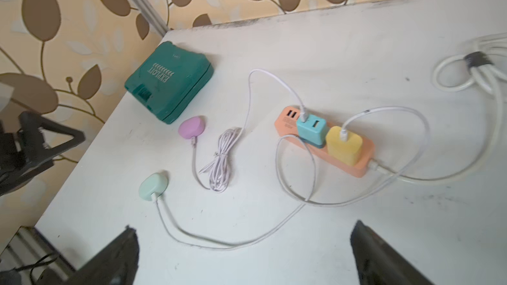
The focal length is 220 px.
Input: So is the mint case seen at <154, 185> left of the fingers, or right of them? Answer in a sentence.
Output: Aligning the TCP with the mint case seen at <154, 185> requires a shift to the left.
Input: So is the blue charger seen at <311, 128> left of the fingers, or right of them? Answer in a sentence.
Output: Aligning the TCP with the blue charger seen at <311, 128> requires a shift to the right.
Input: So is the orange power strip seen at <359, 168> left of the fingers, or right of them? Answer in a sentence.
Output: Aligning the TCP with the orange power strip seen at <359, 168> requires a shift to the right.
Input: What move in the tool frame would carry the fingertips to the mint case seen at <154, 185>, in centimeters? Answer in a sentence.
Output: In the end effector's frame, the offset from the fingertips to the mint case seen at <154, 185> is 19.4 cm to the left, 24.2 cm down and 29.3 cm forward.
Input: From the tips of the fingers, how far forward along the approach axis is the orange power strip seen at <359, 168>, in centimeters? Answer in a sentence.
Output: The approach depth from the fingertips to the orange power strip seen at <359, 168> is about 18.4 cm.
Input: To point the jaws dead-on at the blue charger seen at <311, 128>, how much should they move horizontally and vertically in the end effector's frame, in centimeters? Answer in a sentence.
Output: To center the blue charger seen at <311, 128> on the tool axis, the gripper moves 10.0 cm to the right and 7.0 cm down.
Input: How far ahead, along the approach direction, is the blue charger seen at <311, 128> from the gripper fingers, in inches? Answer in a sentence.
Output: The axial distance from the jaws to the blue charger seen at <311, 128> is 8.7 in.
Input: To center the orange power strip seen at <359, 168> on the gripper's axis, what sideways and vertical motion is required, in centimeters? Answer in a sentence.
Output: To line the gripper up with the orange power strip seen at <359, 168> in its own frame, it should move 16.2 cm to the right and 10.9 cm down.
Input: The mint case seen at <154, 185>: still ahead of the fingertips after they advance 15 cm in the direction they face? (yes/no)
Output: yes
